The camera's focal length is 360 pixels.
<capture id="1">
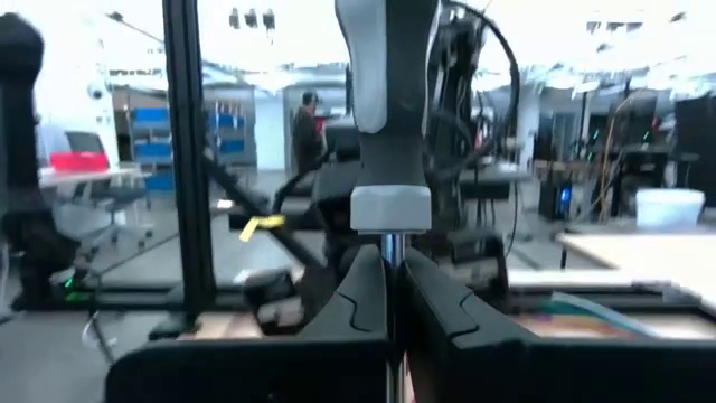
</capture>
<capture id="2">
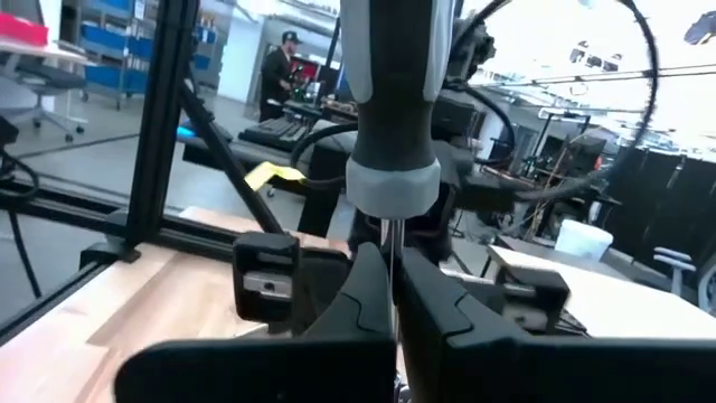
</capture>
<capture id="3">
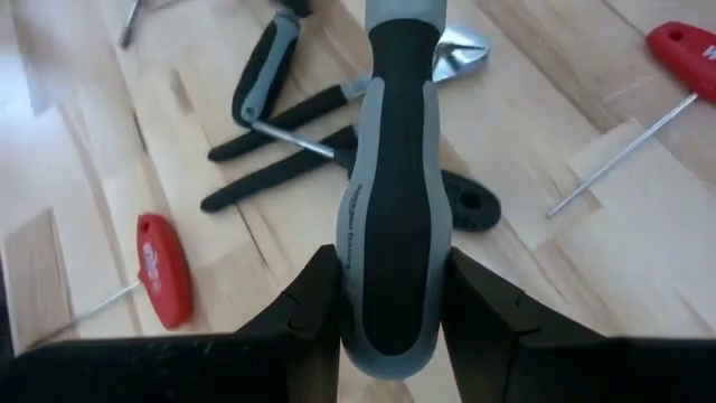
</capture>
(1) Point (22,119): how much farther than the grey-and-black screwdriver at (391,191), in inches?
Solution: 8.6
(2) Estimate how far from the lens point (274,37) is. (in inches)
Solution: 9.4
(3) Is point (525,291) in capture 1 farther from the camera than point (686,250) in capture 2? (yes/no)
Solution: No
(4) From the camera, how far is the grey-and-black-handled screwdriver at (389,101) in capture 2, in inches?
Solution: 3.0
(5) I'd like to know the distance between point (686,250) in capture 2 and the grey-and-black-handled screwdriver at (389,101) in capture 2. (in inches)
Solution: 170.2
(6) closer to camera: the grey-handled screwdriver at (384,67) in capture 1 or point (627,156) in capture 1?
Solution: grey-handled screwdriver at (384,67) in capture 1
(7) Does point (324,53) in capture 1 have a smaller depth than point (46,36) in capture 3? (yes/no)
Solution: No
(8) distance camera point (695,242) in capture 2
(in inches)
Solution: 125.9
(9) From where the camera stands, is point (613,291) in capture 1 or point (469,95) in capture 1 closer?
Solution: point (469,95) in capture 1
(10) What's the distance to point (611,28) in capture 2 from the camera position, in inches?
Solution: 158.5
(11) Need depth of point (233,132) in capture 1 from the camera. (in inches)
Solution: 161.8
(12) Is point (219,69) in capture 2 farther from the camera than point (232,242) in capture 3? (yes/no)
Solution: Yes
